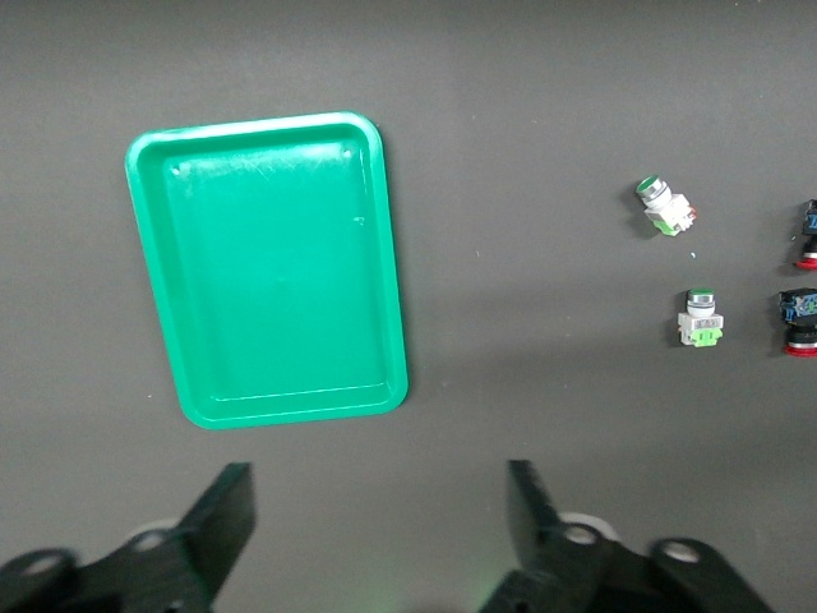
how far to the green tray at x=264, y=224 from gripper tips in each direction
left 15.4 cm / up 12.5 cm / forward 39.4 cm

